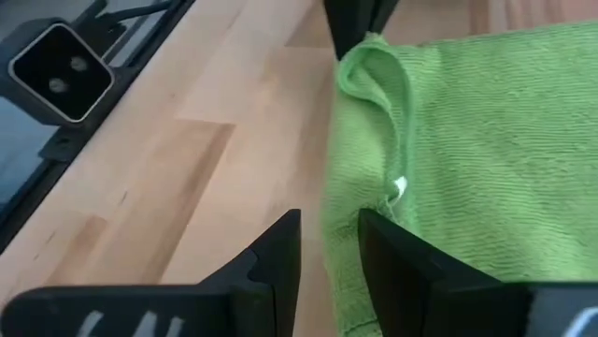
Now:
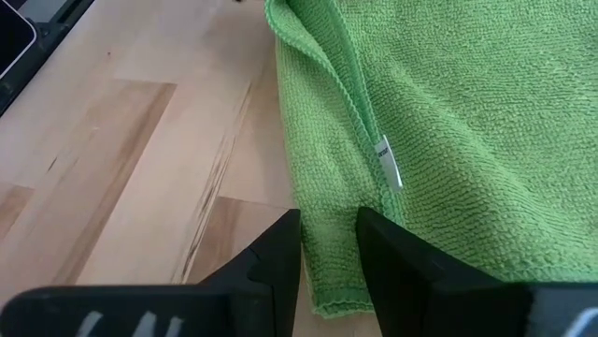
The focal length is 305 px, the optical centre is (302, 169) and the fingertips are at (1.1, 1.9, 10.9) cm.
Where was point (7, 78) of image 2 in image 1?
[89, 117]
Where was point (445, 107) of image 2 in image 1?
[493, 153]
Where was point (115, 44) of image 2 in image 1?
[179, 85]
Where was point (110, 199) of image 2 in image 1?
[175, 233]
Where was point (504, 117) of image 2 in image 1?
[554, 166]
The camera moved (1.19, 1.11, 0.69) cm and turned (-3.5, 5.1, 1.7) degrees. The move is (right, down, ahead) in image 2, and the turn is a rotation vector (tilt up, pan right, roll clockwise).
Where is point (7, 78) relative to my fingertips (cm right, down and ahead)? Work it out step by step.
Same point in image 1: (89, 117)
Lens distortion: small
Corrected for the turn = (89, 117) rotated by (3.5, -5.1, -1.7) degrees = (41, 100)
Shift in x = 41 - 7 = 34 px
Pixels from centre = 41 - 302 = -261 px
Depth = (focal length * move right - pixels from centre * move ahead) / shift = (305 * 1.19 - (-261) * 0.69) / 34 = (362.95 - (-180.09)) / 34 = 543.04 / 34 = 16.0 cm
Right of the camera ≈ -15.7 cm
Down from the camera ≈ -4.8 cm
Offset = (right, down, depth) - fingertips = (-15.7, -4.8, 16.0) - (1.1, 1.9, 10.9) = (-16.8, -6.7, 5.1) cm
If I closed now, would that point be between the fingertips? no
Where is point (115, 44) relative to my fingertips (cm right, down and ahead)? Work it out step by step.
Same point in image 1: (179, 85)
Lens distortion: small, but there's too little parallax to triangulate reliably
Depth by eye ≈ 17.9 cm
Right of the camera = (x - centre x) * depth / focal length = (115 - 302) * 17.9 / 305 = -11.0 cm
Down from the camera = (y - centre y) * depth / focal length = (44 - 169) * 17.9 / 305 = -7.3 cm
Offset = (right, down, depth) - fingertips = (-11.0, -7.3, 17.9) - (1.1, 1.9, 10.9) = (-12.1, -9.2, 7.0) cm
If I closed now, would that point be between the fingertips? no
